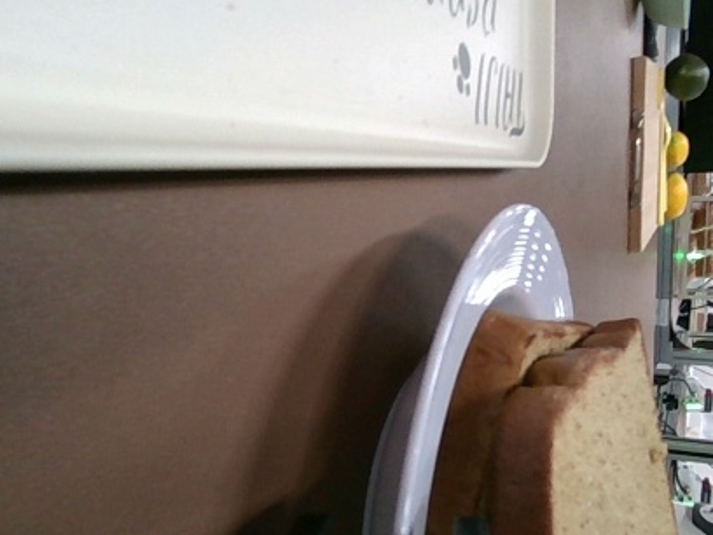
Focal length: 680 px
> Is the plate at [505, 271] more than 14 cm from where the picture was taken? (yes/no)
yes
> Work out how far point [595, 205] is from the camera's viewpoint. [cm]
56.8 cm
> Does point [488, 11] or point [224, 172] sit farther from the camera?
point [488, 11]
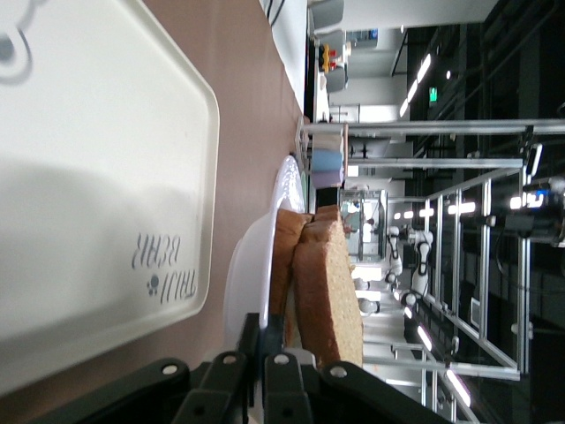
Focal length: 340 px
> Is the plate at [252, 265] more than 30 cm from where the picture was taken? (yes/no)
no
> Work out how far the tray at [88, 177] is from the camera's viewpoint. [cm]
23.2 cm
> Does point [357, 370] or the bread at [331, 291] sit farther from the camera?
the bread at [331, 291]
